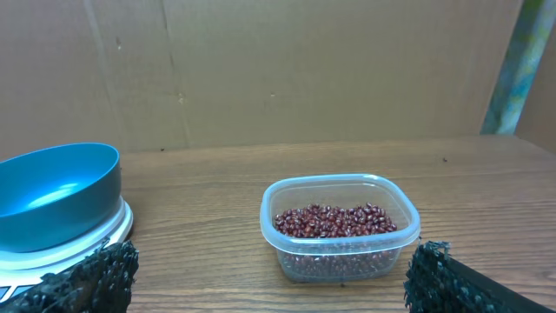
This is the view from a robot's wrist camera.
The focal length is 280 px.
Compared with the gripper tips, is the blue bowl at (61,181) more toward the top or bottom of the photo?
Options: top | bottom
top
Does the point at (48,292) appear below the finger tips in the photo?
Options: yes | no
yes
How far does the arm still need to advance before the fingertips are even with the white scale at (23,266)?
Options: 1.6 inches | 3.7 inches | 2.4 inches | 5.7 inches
5.7 inches
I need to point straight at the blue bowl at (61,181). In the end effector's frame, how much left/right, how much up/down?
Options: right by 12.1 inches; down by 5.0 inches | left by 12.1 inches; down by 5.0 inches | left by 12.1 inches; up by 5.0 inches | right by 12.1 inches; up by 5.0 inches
left by 12.1 inches; down by 5.0 inches
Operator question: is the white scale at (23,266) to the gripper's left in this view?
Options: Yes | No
Yes
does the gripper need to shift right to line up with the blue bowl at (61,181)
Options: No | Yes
No
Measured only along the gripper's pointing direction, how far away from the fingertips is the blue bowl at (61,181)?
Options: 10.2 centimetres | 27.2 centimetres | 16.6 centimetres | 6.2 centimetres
27.2 centimetres
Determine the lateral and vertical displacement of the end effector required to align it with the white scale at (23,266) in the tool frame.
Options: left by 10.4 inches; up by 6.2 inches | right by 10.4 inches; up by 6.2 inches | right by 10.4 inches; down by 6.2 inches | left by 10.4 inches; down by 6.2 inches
left by 10.4 inches; down by 6.2 inches
